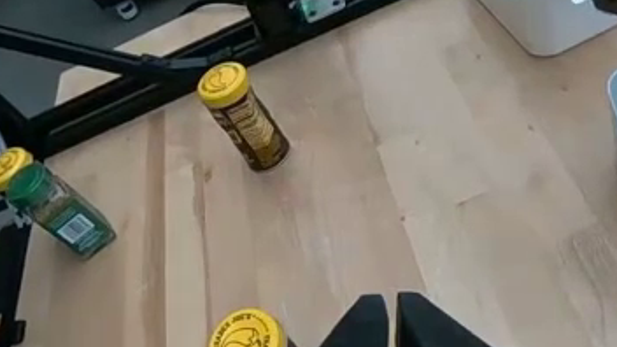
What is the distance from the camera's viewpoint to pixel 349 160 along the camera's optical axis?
1.824 feet

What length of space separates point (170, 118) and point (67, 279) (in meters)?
0.23

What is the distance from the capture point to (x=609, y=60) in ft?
1.67

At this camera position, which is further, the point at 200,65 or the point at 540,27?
the point at 200,65

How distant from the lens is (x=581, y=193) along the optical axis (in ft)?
1.44

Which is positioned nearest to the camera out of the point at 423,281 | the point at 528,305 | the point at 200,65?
the point at 528,305

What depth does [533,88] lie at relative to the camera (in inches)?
20.53

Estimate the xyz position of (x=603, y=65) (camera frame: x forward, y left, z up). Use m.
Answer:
(0.507, -0.267, 0.097)

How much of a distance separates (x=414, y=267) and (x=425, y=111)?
174 mm

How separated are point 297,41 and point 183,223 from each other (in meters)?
0.27

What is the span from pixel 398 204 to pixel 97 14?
2832 millimetres

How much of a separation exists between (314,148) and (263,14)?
194 millimetres

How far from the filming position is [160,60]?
0.71 metres

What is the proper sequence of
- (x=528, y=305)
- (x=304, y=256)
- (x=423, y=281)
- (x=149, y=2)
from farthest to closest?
(x=149, y=2) > (x=304, y=256) > (x=423, y=281) > (x=528, y=305)

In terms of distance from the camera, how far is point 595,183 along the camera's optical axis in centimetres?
43.8

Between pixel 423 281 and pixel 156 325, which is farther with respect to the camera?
pixel 156 325

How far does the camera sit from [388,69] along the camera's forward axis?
61.7cm

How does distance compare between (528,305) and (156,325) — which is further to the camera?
(156,325)

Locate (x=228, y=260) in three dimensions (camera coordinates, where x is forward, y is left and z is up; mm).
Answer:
(535, 75, -83)

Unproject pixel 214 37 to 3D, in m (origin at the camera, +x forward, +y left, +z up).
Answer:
(0.750, 0.120, 0.173)

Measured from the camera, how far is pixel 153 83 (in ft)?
2.36

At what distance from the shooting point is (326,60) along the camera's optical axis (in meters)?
0.67

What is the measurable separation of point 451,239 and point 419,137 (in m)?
0.12
